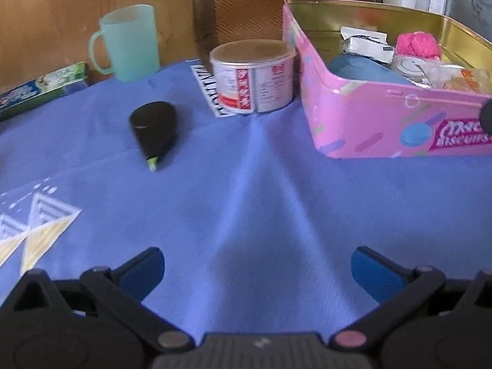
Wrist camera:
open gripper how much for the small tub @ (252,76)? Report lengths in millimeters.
about 77mm

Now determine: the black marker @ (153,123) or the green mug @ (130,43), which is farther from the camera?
the green mug

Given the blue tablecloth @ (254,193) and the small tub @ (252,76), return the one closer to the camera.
the blue tablecloth

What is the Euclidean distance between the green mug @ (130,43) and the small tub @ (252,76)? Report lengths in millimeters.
about 215mm

